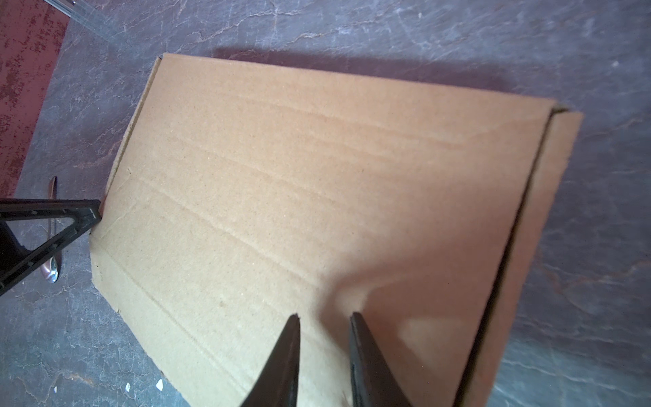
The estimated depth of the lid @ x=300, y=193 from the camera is 119 mm.
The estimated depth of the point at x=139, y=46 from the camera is 329 mm.
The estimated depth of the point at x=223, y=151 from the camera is 149 mm.
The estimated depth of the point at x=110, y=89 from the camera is 344 mm.
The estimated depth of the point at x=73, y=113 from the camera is 383 mm.
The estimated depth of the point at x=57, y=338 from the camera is 291 mm.
